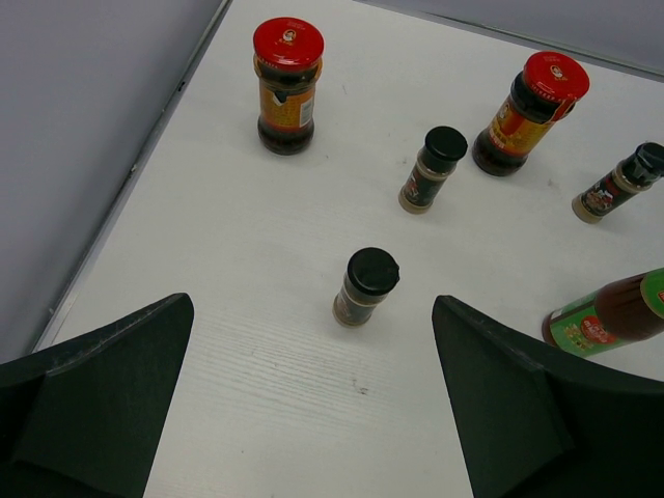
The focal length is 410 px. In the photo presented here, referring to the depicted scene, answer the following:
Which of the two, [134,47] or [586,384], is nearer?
[586,384]

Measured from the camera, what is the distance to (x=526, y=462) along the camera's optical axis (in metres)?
0.081

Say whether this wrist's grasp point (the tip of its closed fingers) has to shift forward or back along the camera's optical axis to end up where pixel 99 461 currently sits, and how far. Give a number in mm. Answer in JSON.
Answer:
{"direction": "back", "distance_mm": 60}

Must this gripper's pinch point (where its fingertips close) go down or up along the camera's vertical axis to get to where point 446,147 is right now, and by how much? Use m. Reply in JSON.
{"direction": "up", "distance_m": 0.118}

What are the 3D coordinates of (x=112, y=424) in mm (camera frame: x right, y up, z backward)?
(-51, -40, -95)

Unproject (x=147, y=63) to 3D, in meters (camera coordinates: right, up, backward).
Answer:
(-0.213, 0.227, -0.476)

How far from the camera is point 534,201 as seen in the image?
0.493m

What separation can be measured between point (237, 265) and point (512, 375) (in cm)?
35.7

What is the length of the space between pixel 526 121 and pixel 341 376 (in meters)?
0.322

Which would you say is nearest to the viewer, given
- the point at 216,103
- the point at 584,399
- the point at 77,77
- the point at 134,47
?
the point at 584,399

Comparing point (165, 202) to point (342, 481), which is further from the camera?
point (165, 202)

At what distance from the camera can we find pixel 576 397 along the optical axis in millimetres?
65

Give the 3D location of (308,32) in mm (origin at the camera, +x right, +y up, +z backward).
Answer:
(-18, 210, -379)

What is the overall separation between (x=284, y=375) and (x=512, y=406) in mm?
311

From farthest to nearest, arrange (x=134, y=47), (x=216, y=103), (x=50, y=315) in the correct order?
1. (x=216, y=103)
2. (x=134, y=47)
3. (x=50, y=315)

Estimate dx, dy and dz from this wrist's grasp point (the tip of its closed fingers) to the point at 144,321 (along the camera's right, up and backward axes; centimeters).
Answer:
(-4.5, -0.1, 3.7)

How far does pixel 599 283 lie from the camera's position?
1.488 feet

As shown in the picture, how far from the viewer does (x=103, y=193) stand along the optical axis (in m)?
0.454

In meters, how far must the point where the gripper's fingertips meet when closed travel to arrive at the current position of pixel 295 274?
0.272

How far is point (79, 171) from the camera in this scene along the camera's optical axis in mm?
409

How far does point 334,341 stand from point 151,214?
0.236 meters

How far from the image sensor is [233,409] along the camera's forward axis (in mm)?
360

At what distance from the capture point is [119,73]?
43.1 centimetres

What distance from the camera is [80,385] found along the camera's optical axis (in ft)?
0.271

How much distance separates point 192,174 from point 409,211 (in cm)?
25.0

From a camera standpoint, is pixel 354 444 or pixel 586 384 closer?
pixel 586 384

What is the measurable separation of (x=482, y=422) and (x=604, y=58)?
0.762 meters
